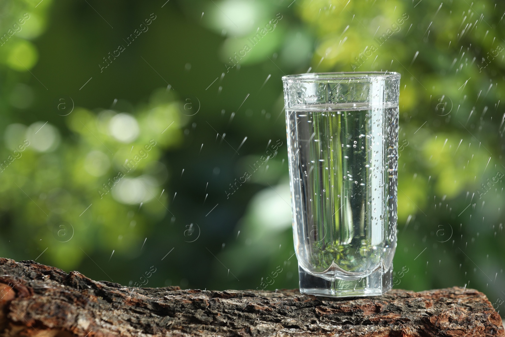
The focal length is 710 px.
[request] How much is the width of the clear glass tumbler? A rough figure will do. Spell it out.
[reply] sixty-one millimetres
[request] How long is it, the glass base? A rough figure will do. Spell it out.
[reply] fifty-five millimetres
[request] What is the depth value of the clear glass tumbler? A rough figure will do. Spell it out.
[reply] four hundred fifteen millimetres
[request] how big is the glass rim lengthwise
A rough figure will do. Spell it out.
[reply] sixty-nine millimetres
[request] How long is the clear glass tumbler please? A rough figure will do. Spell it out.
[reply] one hundred thirty millimetres
